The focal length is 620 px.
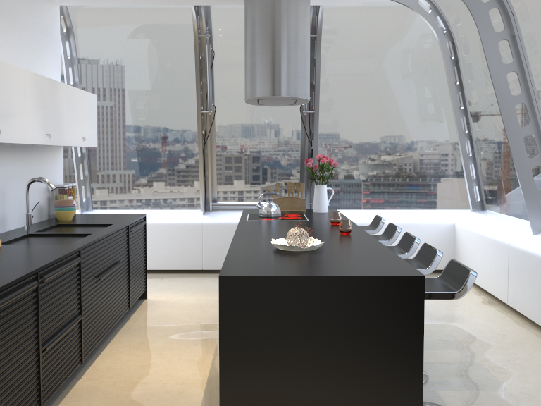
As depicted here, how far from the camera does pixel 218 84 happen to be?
7494 millimetres

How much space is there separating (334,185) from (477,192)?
1.82 meters

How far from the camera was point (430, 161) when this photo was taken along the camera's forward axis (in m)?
7.85

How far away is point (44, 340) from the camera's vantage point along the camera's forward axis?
3360 millimetres

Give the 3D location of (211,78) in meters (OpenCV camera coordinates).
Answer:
(-0.70, -1.48, 7.44)

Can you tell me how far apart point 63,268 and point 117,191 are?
445cm

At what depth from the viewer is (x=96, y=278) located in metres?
4.39

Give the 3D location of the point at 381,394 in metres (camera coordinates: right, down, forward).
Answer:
(0.55, 0.94, 3.10)

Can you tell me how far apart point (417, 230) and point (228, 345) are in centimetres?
494

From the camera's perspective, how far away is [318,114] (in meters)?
7.60

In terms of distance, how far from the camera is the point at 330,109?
7.61m

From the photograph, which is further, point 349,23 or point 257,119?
point 257,119

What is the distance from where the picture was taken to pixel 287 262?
3421 millimetres

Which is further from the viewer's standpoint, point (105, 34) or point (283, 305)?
point (105, 34)

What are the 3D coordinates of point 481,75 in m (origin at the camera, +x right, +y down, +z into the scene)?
(2.29, -1.39, 6.77)

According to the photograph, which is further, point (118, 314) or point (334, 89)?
point (334, 89)

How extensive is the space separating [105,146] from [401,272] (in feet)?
17.9

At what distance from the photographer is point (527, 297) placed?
537cm

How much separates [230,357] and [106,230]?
2.15 meters

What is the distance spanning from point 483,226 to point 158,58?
4185 millimetres

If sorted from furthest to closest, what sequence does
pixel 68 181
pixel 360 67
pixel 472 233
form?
pixel 68 181 > pixel 360 67 > pixel 472 233

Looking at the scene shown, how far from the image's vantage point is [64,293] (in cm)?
372

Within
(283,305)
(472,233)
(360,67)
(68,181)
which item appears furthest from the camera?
(68,181)
